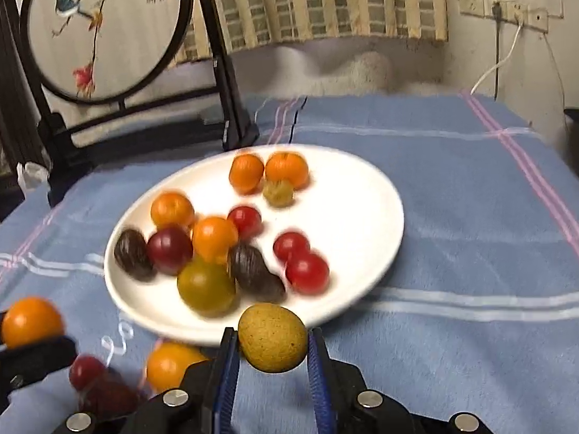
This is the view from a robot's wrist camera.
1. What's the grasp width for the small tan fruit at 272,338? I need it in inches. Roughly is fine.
1 in, roughly.
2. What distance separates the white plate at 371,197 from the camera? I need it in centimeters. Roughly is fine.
I'd say 28 cm.
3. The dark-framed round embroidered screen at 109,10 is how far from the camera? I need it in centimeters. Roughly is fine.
Looks like 31 cm.
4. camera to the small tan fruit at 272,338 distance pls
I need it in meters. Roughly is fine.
Roughly 0.11 m from the viewpoint.
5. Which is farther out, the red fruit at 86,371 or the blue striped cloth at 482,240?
Farther: the blue striped cloth
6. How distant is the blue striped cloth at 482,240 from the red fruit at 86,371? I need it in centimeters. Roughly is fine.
That's roughly 33 cm.
